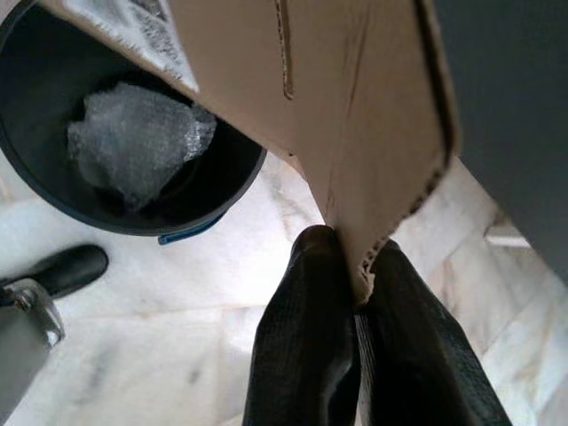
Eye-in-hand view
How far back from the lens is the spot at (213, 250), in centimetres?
~69.7 cm

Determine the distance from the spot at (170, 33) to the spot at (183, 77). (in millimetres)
~27 mm

